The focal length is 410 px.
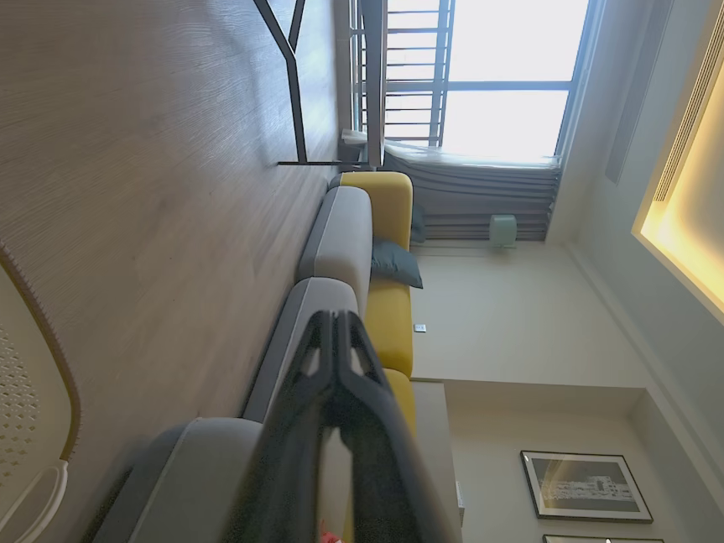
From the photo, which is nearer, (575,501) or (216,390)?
(216,390)

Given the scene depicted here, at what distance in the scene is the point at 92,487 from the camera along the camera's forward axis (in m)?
0.68

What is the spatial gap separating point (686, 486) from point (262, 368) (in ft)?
8.18

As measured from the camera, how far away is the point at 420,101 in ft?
12.29

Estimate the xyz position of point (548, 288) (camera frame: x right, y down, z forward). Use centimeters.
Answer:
(158.6, 14.1, 356.2)

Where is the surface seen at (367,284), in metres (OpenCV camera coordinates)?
(0.021, 0.070, 2.377)

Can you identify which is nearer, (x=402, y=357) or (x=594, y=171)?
(x=402, y=357)

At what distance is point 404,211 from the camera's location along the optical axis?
122.30 inches

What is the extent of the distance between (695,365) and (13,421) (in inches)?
126.39

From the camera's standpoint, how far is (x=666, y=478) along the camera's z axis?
2463 millimetres

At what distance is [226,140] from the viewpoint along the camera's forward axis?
47.93 inches

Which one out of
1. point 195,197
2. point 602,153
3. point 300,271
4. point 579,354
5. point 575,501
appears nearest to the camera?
point 195,197

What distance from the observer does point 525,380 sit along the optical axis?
2.67 metres

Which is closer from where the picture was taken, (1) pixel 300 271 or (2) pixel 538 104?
(1) pixel 300 271

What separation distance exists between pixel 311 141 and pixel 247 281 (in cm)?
130.3

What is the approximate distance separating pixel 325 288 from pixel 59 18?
1.41 metres

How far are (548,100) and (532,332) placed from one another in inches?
84.08

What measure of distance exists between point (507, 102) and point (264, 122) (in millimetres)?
2912

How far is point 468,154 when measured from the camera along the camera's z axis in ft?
12.69

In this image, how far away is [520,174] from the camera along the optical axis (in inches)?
150.87

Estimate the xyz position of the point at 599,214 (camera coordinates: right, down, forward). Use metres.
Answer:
(2.118, -0.515, 3.717)

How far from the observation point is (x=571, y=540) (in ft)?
7.29

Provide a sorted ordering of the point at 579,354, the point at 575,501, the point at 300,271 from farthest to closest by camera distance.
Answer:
the point at 579,354 > the point at 575,501 > the point at 300,271
